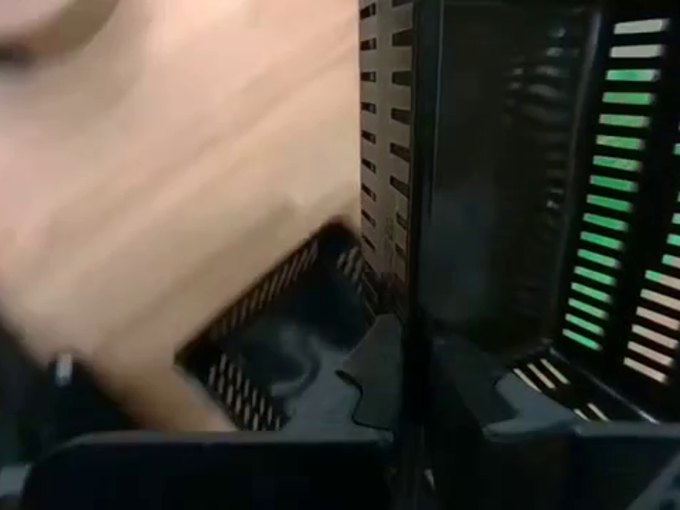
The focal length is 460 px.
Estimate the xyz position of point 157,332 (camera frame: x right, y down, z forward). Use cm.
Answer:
(-11.9, 5.1, 30.7)

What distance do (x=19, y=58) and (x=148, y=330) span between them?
0.188 metres

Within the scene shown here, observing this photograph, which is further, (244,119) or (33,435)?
(244,119)

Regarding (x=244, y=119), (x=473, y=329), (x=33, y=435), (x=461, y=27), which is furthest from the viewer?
(x=244, y=119)

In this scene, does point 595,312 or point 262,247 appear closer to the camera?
point 595,312

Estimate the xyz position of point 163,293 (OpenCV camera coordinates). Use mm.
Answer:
(-116, 26, 309)

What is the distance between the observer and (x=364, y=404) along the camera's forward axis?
0.207ft

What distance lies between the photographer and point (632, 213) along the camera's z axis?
0.174m

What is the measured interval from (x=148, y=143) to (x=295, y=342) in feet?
0.535

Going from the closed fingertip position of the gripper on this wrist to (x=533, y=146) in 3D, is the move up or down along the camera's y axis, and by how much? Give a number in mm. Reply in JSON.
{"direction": "up", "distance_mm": 62}

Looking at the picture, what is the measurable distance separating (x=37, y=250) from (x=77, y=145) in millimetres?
71

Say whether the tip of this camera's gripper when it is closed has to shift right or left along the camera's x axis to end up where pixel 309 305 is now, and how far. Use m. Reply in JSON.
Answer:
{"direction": "left", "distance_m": 0.037}

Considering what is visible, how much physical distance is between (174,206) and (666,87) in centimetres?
27.5

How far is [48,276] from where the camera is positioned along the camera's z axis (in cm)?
29.8

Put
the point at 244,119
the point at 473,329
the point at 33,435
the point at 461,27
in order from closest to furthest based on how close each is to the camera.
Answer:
the point at 461,27 → the point at 473,329 → the point at 33,435 → the point at 244,119

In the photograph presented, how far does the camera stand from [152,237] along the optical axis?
1.013ft

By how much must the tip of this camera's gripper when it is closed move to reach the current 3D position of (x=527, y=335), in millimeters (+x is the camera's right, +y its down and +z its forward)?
(65, 15, 86)

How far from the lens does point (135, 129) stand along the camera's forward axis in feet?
1.009

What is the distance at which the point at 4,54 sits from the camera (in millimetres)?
297

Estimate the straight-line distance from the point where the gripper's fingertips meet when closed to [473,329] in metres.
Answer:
0.086

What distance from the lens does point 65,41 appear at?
0.299 meters

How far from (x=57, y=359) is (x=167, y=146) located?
15.0 cm

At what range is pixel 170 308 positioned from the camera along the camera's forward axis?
0.309 meters

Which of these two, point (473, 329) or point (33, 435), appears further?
point (33, 435)

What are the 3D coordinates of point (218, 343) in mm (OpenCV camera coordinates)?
(-80, 59, 310)

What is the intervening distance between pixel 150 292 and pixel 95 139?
0.105 m

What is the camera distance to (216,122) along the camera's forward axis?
31.4 centimetres
